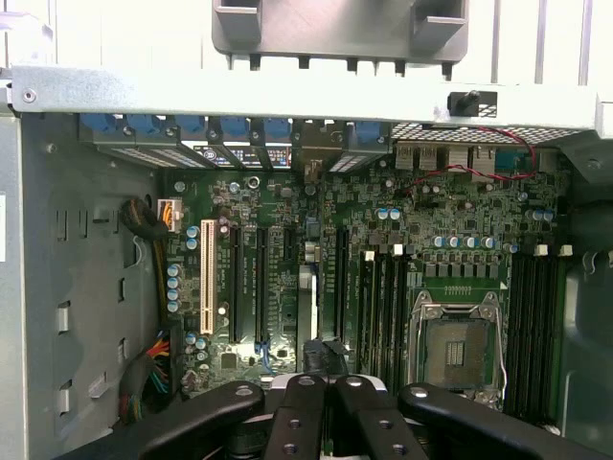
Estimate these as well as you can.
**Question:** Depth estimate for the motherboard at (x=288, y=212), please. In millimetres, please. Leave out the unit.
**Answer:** 294

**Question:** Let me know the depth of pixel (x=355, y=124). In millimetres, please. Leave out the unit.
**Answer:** 172

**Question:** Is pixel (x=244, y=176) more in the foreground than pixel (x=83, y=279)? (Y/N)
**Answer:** N

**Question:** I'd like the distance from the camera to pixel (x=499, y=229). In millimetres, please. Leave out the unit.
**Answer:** 302

